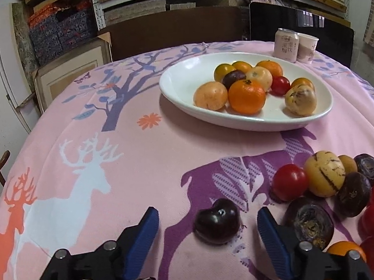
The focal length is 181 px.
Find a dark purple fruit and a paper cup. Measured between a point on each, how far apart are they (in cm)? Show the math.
Dark purple fruit: at (217, 221), depth ~ 11.3 cm
Paper cup: at (307, 48), depth ~ 35.6 cm
Gap in the image plane ~ 44.4 cm
Depth gap = 35.6 - 11.3 = 24.3 cm
Total distance = sqrt(gap in the image plane**2 + depth gap**2) = sqrt(44.4**2 + 24.3**2) = 50.6 cm
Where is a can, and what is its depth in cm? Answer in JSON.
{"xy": [285, 45], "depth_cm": 35.0}
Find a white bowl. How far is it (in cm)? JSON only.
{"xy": [181, 90], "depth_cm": 24.4}
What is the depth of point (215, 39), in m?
0.929
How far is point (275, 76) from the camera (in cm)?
23.3
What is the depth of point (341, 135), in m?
0.194
